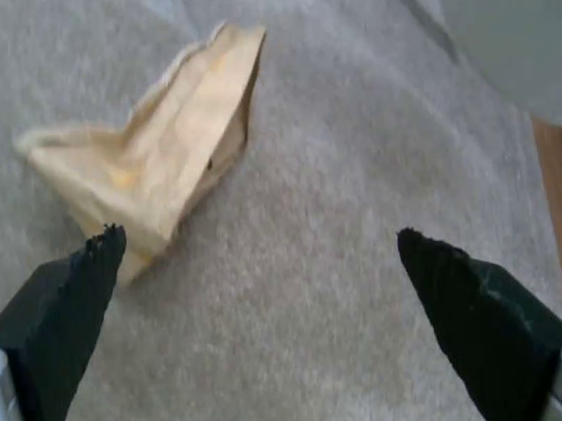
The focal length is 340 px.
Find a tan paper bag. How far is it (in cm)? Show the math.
Position in the image: (139, 175)
Endpoints: (71, 212), (257, 67)
Apparent size = sqrt((257 - 71)**2 + (212 - 67)**2) = 236 px
Actual size ~ 12.9 cm
Depth = focal length * actual size / apparent size = 340 * 12.9 / 236 = 18.6 cm
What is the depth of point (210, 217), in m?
0.246
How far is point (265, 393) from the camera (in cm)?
22.4
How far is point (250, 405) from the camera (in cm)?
21.7
